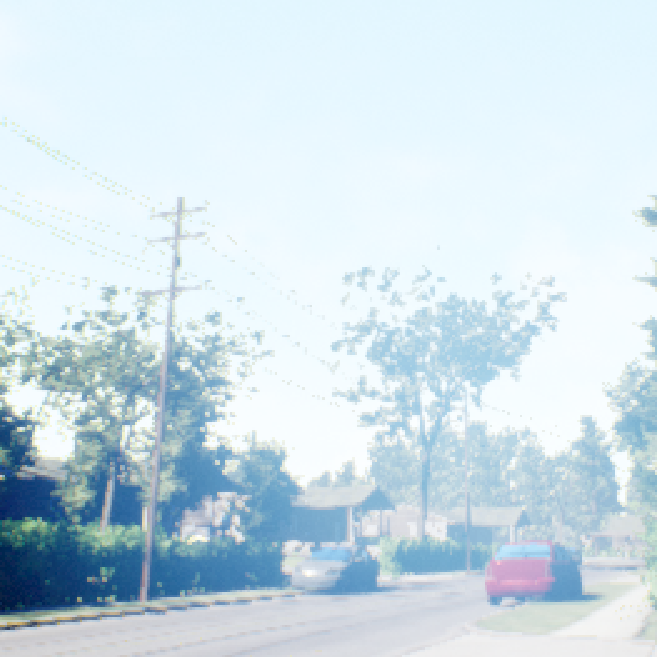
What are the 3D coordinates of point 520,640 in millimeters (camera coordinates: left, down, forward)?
(-2994, 4772, 11911)

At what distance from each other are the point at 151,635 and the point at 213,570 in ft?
49.8

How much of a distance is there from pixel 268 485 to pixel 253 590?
8934 millimetres

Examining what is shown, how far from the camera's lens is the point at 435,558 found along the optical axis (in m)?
51.3

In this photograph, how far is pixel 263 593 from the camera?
26.9m

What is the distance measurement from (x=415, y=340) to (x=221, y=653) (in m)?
45.6

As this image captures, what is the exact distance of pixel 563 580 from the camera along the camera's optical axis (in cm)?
2017

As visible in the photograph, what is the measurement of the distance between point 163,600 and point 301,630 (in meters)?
10.0

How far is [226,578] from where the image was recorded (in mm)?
30296

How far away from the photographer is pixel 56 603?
892 inches

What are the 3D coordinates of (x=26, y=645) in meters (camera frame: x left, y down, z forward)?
(4.63, 5.03, 13.56)

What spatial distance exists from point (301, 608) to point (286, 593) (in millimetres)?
6206

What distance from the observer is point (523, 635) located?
12447 millimetres

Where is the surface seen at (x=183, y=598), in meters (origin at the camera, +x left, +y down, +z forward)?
(4.07, 8.04, 24.73)

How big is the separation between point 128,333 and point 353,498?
53.3 m

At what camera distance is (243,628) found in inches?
610

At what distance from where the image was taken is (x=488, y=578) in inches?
790

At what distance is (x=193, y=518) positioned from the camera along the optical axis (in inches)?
2892
